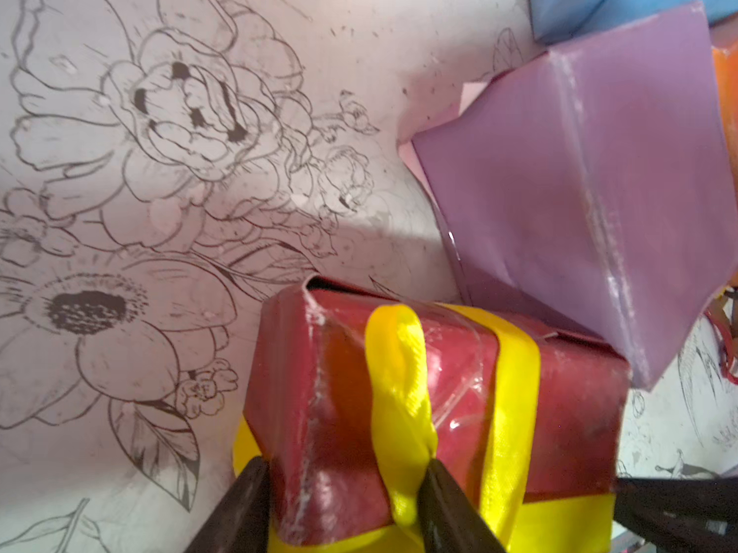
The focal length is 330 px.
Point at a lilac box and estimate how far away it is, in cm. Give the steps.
Pixel: (575, 175)
Opposite edges: (543, 54), (645, 387)
Size in pixels = √((645 − 543)² + (387 − 54)²) = 348 px
Actual size ≈ 12.3 cm
Distance = focal length × actual size ÷ size in pixels = 330 × 12.3 ÷ 348 = 11.7 cm
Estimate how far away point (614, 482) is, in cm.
12.5
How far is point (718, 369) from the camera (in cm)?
35.6
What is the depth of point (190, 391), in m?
0.135
